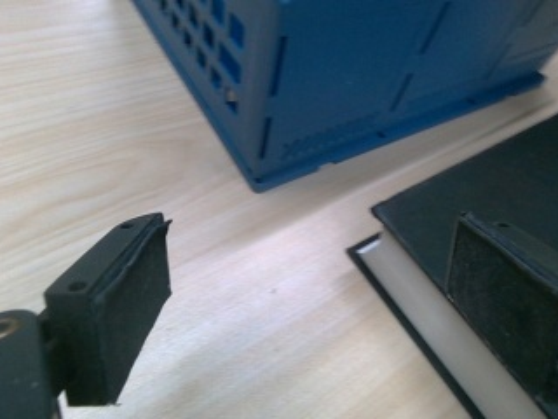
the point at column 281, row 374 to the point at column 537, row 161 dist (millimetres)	153
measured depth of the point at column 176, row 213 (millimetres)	177
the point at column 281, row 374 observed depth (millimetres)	146
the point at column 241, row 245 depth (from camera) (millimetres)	174
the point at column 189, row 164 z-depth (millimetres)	194
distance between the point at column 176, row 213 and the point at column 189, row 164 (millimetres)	30
